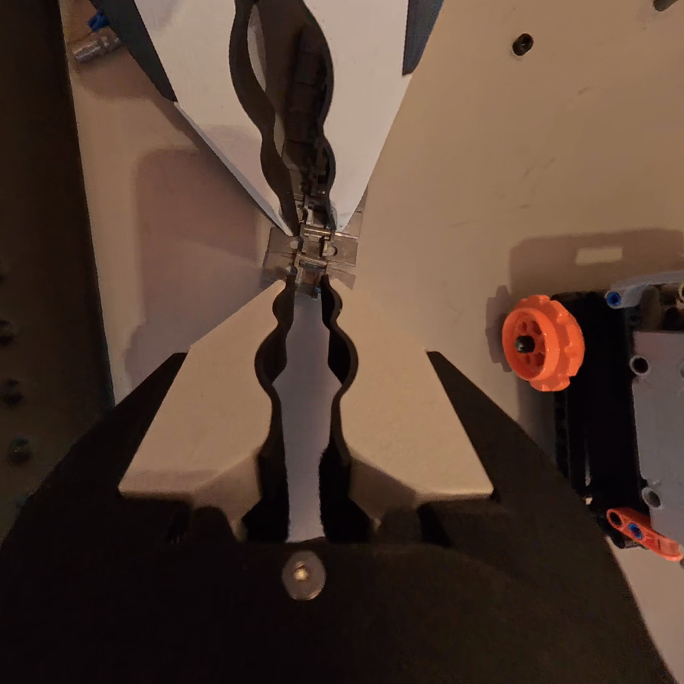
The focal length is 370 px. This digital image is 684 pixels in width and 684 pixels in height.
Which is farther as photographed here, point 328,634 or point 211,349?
point 211,349

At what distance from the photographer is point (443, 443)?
0.075 meters

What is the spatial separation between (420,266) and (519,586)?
138 mm

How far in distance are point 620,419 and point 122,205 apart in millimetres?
221

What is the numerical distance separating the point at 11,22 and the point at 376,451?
0.183 meters

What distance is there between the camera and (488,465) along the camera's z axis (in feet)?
0.238

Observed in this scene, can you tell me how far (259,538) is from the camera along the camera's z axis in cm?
17.5

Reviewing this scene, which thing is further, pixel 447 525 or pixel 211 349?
pixel 211 349

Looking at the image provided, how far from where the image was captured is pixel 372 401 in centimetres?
8.3

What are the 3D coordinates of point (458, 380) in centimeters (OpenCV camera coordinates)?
(2.7, 0.8, 9.1)

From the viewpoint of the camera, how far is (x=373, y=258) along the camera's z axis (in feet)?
0.553

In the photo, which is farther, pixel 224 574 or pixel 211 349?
pixel 211 349

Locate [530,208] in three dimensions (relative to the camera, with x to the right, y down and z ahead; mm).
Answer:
(88, -64, 181)

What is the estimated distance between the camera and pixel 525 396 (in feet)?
0.633

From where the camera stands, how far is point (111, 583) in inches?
1.89

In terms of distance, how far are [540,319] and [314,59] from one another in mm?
141

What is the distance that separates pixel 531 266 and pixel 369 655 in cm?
17.9

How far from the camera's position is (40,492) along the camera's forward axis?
0.060 meters

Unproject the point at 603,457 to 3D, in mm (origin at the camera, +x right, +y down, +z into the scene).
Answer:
(109, 47, 171)

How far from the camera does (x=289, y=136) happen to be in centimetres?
15.3

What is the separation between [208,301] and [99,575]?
118 mm
